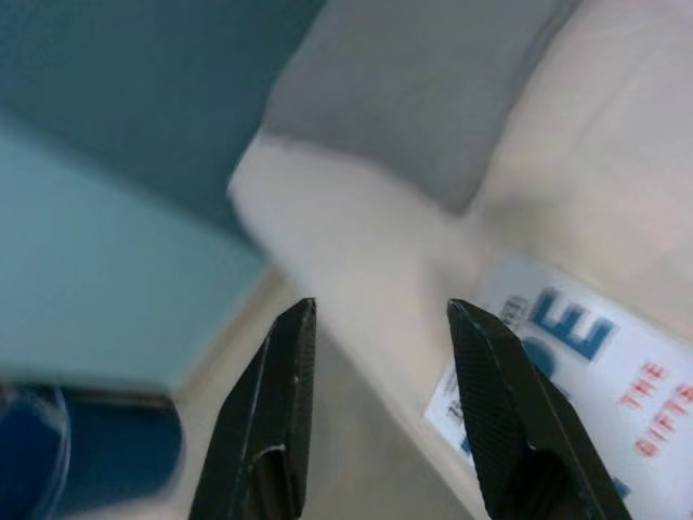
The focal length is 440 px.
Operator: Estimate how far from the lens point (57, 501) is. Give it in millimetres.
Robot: around 850 mm
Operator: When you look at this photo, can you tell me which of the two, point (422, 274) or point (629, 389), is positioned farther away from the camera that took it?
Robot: point (422, 274)
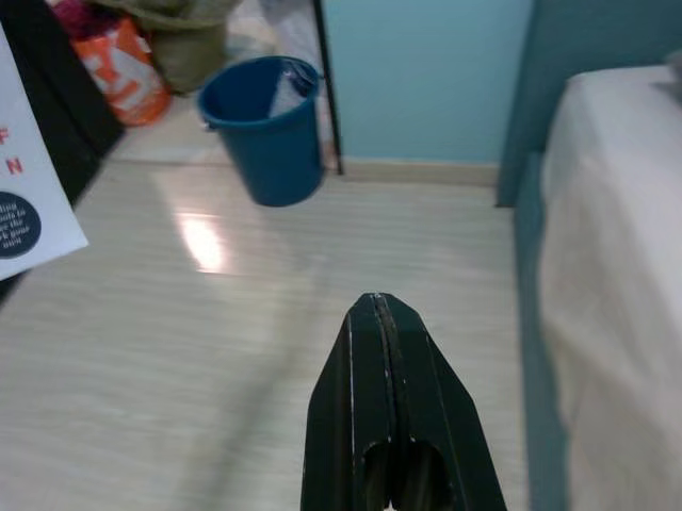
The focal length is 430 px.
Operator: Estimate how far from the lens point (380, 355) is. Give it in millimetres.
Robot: around 80 mm
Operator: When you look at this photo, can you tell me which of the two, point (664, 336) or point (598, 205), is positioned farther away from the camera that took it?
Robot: point (598, 205)
